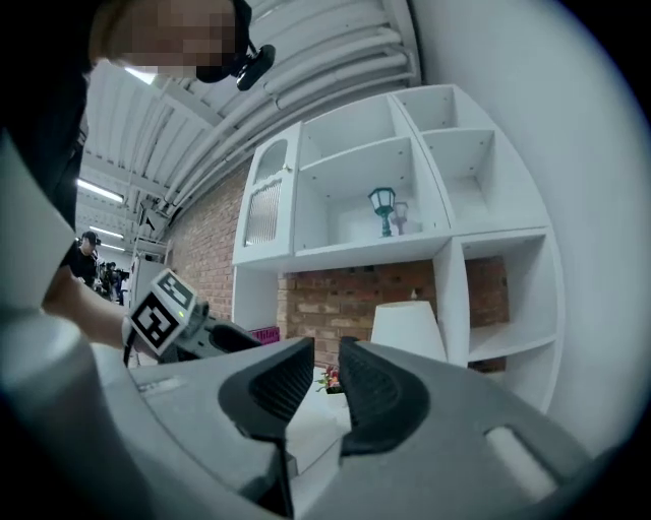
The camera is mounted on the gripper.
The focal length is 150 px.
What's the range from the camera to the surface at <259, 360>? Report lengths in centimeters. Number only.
6.8

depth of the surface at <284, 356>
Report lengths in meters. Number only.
0.076

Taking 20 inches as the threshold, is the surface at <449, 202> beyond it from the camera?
no

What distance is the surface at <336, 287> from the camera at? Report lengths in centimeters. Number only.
69.6

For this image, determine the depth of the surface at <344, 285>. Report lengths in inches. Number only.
26.9

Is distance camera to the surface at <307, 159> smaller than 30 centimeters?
no

